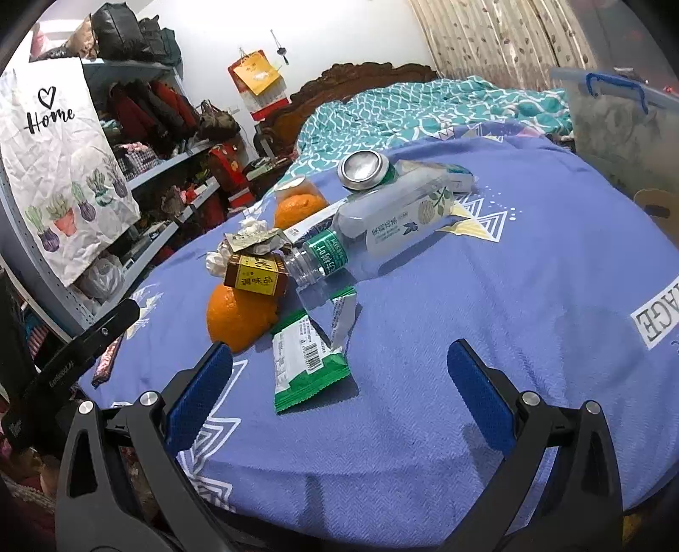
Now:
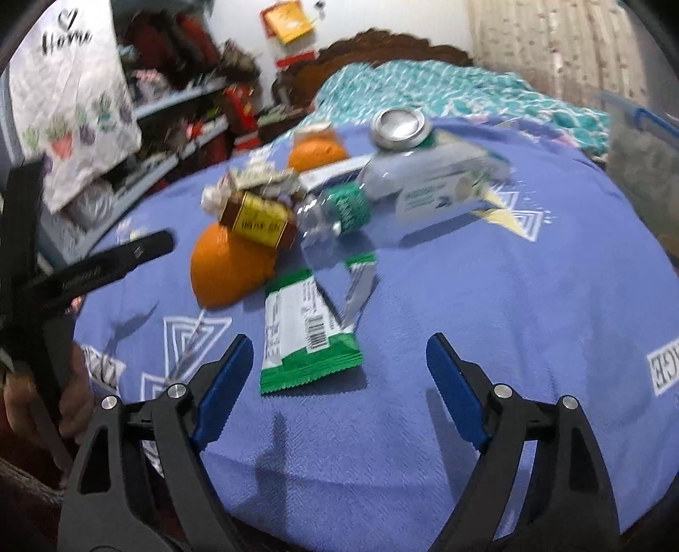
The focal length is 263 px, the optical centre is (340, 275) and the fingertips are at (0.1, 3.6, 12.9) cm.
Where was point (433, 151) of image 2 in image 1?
[396, 183]
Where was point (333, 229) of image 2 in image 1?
[319, 273]
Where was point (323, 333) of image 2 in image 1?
[317, 357]
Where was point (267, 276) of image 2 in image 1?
[272, 320]
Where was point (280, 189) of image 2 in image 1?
[270, 246]
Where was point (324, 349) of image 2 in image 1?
[320, 369]
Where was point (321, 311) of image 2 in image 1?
[315, 340]
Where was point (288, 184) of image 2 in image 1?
[276, 241]
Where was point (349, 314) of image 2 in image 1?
[336, 338]
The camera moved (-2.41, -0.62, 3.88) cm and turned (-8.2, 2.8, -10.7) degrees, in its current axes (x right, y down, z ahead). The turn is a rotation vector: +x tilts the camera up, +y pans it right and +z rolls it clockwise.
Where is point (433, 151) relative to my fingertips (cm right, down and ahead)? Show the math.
Same point in image 1: (396, 183)
Lens distortion: too large to triangulate
Depth by eye: about 22.9 cm
Right of the camera: about 9.3 cm
Down from the camera: about -12.2 cm
From the fingertips = (right, down, depth) - fingertips = (9.3, -12.2, 22.9) - (0.1, 3.6, 12.9) = (9.2, -15.8, 10.0) cm
Between the fingers? no
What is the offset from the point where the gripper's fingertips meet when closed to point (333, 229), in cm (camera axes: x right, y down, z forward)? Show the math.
Same point in image 1: (319, 273)
Lens distortion: small
Without the rotation = (319, 273) rotated by (8.2, -2.8, 10.7) degrees = (310, 230)
Parallax in x = 310 - 333 = -23 px
Pixels from centre = 310 - 340 = -30 px
Depth = (focal length * move right - pixels from centre * move ahead) / parallax = (263 * (-2.41) - (-30) * 3.88) / (-23) = (-633.83 - (-116.4)) / (-23) = -517.43 / (-23) = 22.5 cm
Right of the camera = (x - centre x) * depth / focal length = (333 - 340) * 22.5 / 263 = -0.6 cm
Down from the camera = (y - centre y) * depth / focal length = (229 - 275) * 22.5 / 263 = -3.9 cm
From the fingertips = (right, down, depth) - fingertips = (-0.6, -3.9, 22.5) - (0.1, 3.6, 12.9) = (-0.7, -7.5, 9.6) cm
Between the fingers? no
